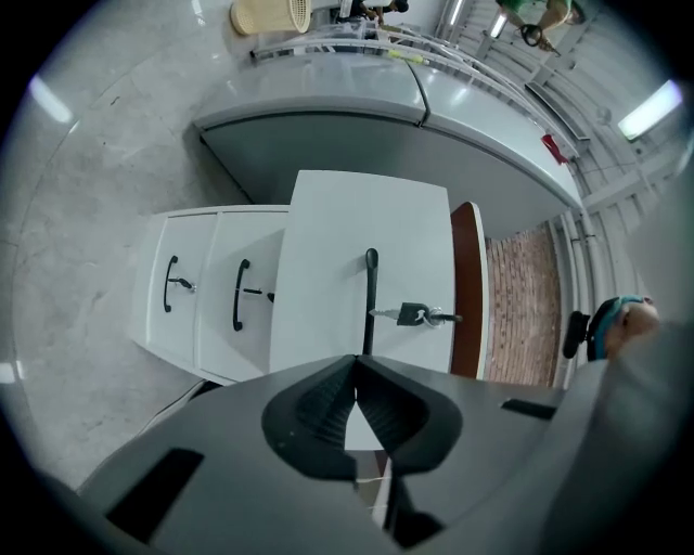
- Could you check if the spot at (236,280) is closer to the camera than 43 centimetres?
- yes
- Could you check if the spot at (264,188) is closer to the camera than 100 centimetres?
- yes
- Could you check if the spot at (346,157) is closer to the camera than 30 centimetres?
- no
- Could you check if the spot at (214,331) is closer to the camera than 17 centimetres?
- no
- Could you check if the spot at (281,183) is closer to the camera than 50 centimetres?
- no
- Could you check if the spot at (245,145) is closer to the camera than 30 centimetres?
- no
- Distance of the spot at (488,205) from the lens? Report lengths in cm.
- 53.3 centimetres
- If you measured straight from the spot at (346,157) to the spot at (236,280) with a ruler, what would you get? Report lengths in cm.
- 48.1 centimetres
